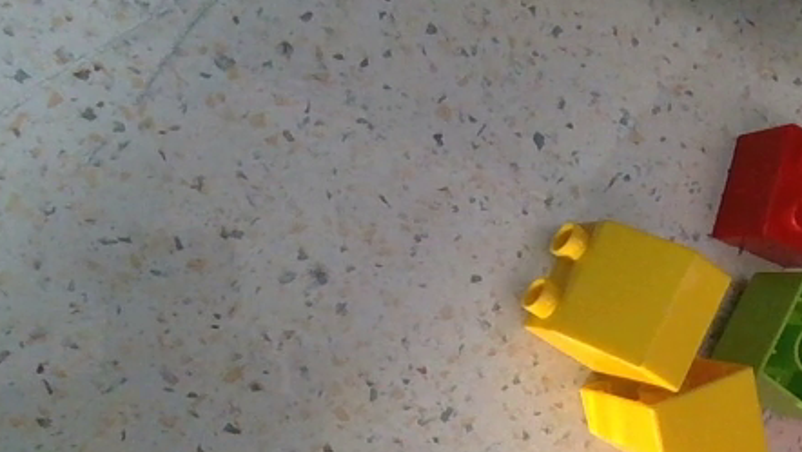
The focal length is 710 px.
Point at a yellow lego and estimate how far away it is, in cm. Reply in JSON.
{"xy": [630, 300], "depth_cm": 16.7}
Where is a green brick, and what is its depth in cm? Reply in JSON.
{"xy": [790, 327], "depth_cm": 19.4}
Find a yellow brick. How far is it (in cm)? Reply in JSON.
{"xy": [703, 434], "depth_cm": 16.8}
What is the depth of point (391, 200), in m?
0.171
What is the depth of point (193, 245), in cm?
15.6
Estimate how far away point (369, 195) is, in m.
0.169
